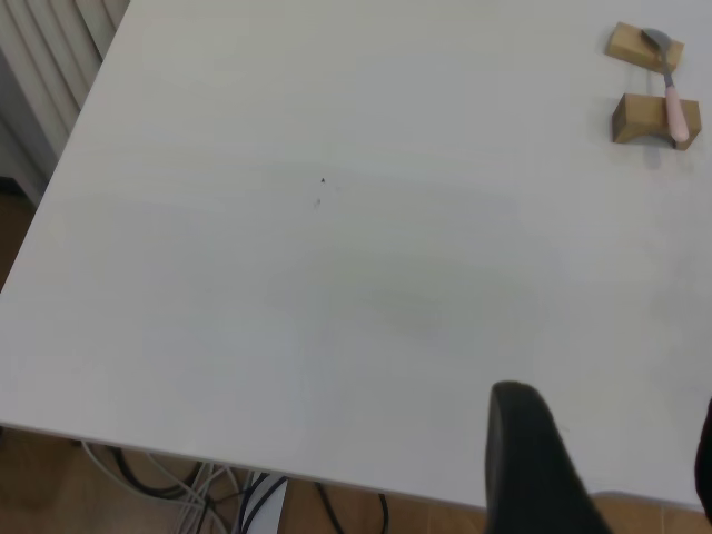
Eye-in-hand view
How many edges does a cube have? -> Twelve edges
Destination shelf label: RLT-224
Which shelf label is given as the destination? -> The destination shelf label is RLT-224.
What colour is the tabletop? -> The tabletop is white.
Based on this photo, what's the distance between pixel (5, 361) and the spoon at (673, 105) (inches)? Digits only. -> 22
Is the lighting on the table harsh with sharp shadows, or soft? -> The lighting is soft, with only faint shadows around the objects.
What's the distance to the spoon at (673, 105) from the camera position (inches)? Digits only. -> 22
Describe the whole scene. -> A mostly bare white table holds a utensil with a pink handle resting across two wooden blocks near the top right. Dark gripper parts reach in at the lower right. Black and pale cables lie near the floor below the table's front edge, and a pale ridged surface shows at the top left.
